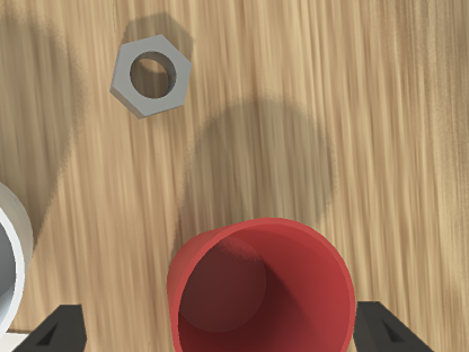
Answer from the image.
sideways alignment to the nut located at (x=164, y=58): left by 2.8 centimetres
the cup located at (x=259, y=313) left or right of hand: right
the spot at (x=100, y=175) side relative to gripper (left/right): left
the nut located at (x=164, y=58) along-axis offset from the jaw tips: 20.6 centimetres
